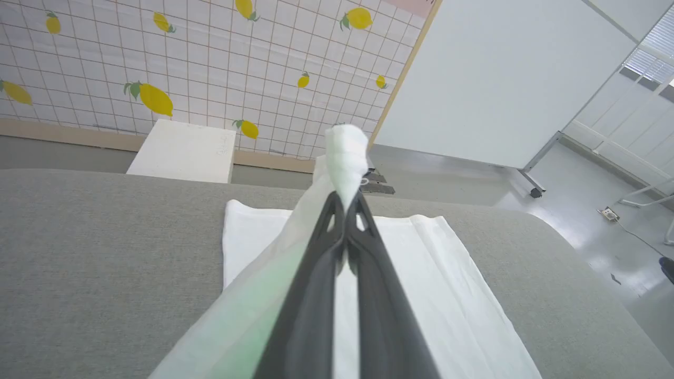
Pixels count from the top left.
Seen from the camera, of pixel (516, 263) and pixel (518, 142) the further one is pixel (518, 142).
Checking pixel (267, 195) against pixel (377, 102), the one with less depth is pixel (267, 195).
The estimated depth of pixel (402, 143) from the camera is 1.250 m.
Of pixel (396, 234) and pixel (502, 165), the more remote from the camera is pixel (502, 165).
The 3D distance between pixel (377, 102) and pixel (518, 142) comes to 1.037 m.
